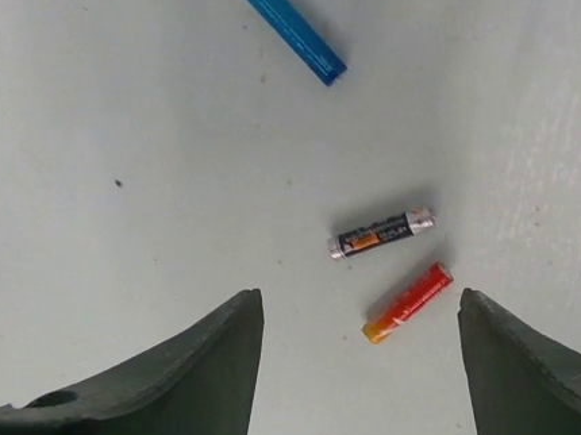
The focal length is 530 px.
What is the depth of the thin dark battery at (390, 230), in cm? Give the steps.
Actual size ~ 4.3 cm
Edge pixels: (330, 251), (433, 215)
Size in the image = sqrt((433 - 330)**2 + (251 - 215)**2) = 109 px
Distance from the camera = focal length * actual size / size in the image = 530 * 4.3 / 109 = 20.9 cm
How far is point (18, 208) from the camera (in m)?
0.228
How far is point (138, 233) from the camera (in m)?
0.225
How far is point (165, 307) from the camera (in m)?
0.237
